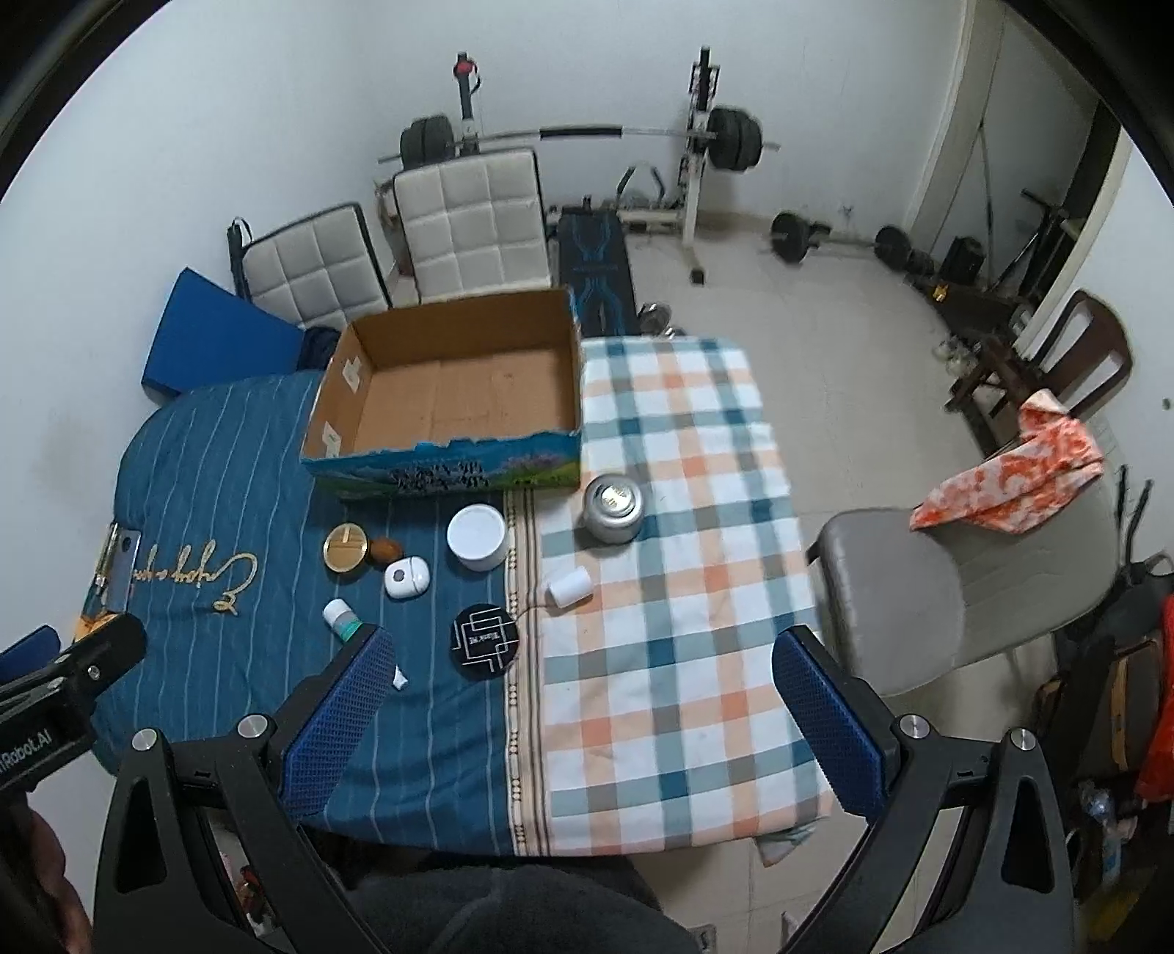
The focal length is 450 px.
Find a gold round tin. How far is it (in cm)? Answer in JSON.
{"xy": [347, 547], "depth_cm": 50.4}
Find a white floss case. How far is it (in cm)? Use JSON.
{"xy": [406, 577], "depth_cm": 49.1}
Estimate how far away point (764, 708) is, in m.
0.429
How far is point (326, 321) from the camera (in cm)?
107.0
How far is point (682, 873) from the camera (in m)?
0.859
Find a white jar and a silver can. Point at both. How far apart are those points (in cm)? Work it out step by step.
White jar: at (478, 536), depth ≈ 49.7 cm
Silver can: at (611, 508), depth ≈ 50.1 cm
Difference in the image plane ≈ 15.2 cm
Depth difference = 50.1 − 49.7 = 0.4 cm
Straight-line distance = √(difference in the image plane² + depth difference²) = √(15.2² + 0.4²) = 15.2 cm
